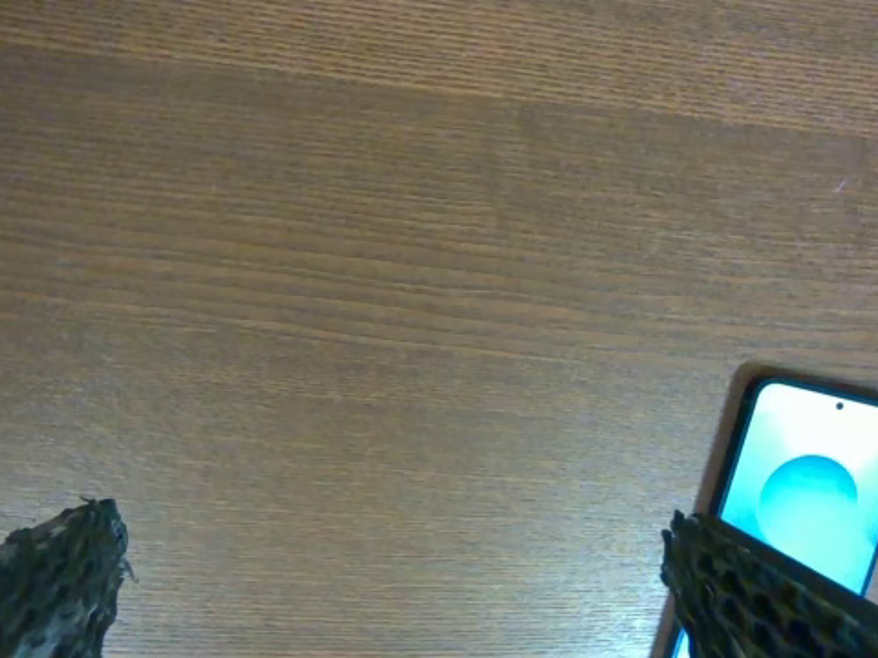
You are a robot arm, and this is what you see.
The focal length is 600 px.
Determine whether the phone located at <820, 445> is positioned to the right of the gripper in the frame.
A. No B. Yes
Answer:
B
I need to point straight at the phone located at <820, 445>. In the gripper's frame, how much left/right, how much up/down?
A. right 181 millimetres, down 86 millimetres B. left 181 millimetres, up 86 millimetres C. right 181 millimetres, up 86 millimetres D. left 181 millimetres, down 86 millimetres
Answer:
A
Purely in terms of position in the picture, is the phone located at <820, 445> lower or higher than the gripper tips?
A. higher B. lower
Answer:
A
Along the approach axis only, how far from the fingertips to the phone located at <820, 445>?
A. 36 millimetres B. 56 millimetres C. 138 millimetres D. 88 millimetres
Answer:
C
